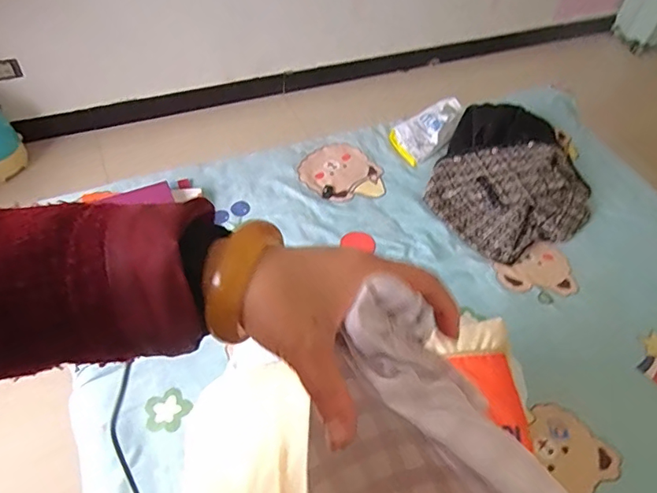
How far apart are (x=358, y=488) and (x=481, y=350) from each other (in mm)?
414

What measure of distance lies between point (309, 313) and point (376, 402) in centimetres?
8.6

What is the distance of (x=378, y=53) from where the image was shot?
7.931 ft

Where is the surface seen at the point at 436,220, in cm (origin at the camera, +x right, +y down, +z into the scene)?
(25.5, -6.1, 119.0)

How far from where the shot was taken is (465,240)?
1.165m

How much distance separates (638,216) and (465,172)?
0.472 m

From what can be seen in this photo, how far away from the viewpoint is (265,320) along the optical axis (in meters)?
0.258

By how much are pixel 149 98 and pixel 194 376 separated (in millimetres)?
1425

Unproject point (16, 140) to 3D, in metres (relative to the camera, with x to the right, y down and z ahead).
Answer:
(-1.145, -0.389, 1.839)

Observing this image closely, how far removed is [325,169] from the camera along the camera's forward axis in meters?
1.264

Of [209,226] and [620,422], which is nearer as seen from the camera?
[209,226]

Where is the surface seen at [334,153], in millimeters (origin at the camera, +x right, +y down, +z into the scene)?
(15, -244, 1312)

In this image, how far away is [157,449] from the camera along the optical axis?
32.71 inches

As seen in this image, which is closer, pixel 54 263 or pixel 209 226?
pixel 54 263

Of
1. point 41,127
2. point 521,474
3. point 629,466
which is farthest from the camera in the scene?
point 41,127

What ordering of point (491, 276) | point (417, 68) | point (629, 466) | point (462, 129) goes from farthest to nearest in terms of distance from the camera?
point (417, 68) > point (462, 129) > point (491, 276) > point (629, 466)

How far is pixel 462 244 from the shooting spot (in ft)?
3.800

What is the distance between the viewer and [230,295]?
27.1cm

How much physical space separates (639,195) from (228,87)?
1591mm

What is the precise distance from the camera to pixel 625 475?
873 millimetres

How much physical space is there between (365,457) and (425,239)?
0.884 m

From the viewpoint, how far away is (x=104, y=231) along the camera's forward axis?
0.877ft
